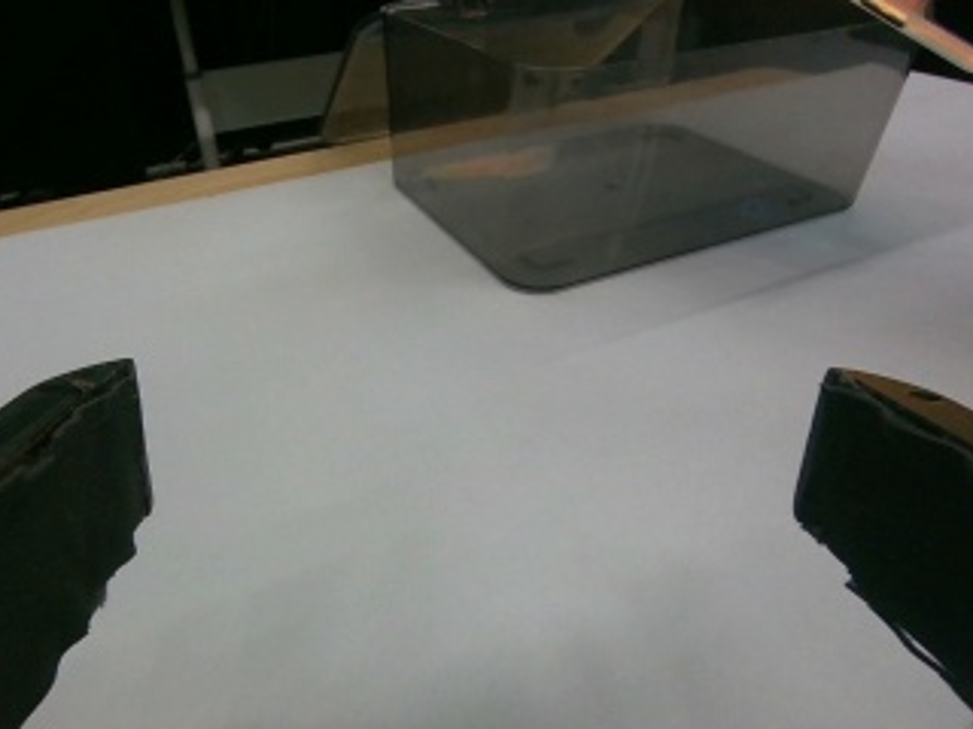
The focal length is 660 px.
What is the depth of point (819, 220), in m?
0.36
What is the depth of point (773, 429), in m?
0.23
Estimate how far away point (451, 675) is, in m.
0.17
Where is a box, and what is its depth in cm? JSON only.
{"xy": [621, 129], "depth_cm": 26.9}
